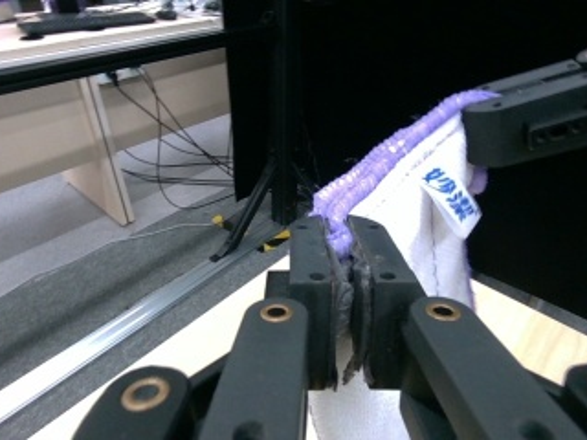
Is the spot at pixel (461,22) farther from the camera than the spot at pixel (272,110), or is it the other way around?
The spot at pixel (272,110) sits farther back.

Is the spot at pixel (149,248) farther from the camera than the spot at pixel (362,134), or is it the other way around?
The spot at pixel (149,248) sits farther back.

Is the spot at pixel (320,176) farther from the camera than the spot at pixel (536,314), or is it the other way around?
The spot at pixel (320,176) sits farther back.

